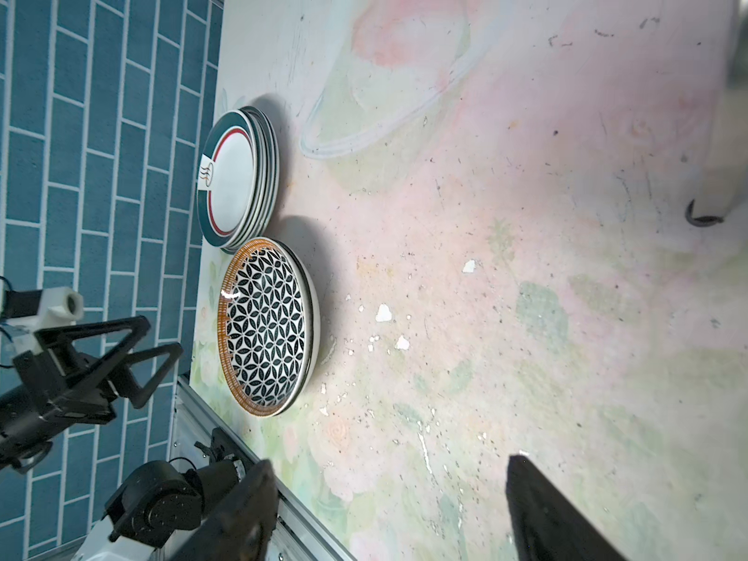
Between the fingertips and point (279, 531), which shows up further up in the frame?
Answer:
the fingertips
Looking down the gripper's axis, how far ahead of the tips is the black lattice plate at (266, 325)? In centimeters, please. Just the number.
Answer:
30.4
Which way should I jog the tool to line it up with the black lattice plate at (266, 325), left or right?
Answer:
left
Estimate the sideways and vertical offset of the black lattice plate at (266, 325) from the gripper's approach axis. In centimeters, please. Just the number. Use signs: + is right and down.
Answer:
-16.3, 14.7
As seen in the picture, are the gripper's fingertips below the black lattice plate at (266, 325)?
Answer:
yes
